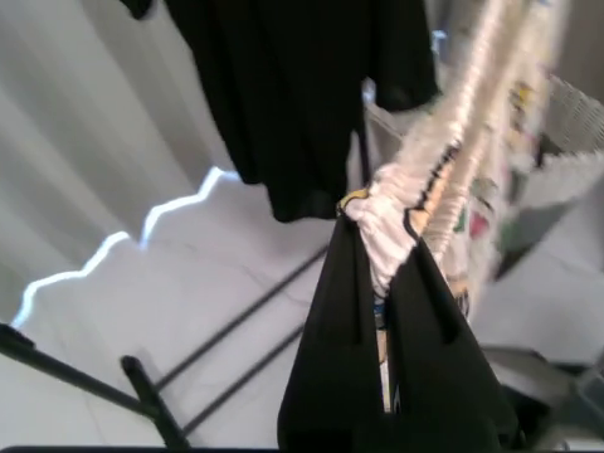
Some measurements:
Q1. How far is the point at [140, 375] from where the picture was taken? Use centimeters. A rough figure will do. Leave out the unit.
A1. 105

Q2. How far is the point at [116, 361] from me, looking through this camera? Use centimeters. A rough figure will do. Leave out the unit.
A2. 111

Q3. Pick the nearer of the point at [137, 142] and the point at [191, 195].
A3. point at [137, 142]

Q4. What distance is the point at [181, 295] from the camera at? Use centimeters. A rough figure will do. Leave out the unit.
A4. 119

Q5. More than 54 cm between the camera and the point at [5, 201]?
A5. yep

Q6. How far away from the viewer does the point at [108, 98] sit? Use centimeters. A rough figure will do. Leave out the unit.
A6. 110

